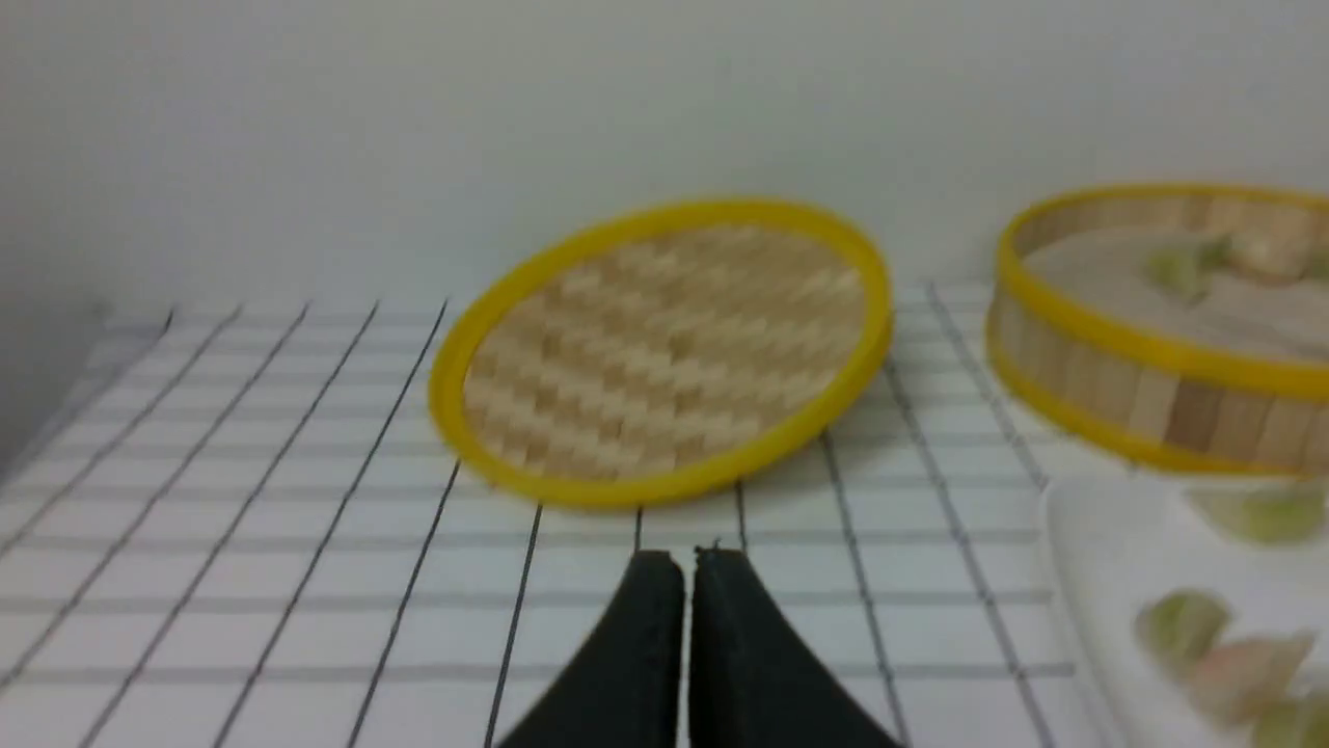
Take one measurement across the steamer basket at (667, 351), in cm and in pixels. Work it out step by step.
True span ≈ 24.4 cm
Edge pixels: (434, 417), (888, 295)
Span in pixels = sqrt((888 - 434)^2 + (417 - 295)^2) = 470 px
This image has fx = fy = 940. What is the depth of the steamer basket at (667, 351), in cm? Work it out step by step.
Distance = focal length * true span / span in pixels = 940 * 24.4 / 470 = 48.8 cm
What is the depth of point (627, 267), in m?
0.593
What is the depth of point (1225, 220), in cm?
58.9
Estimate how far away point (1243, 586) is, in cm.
37.2
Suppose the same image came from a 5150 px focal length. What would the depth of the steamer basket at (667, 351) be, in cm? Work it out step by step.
Distance = focal length * true span / span in pixels = 5150 * 24.4 / 470 = 267.4 cm
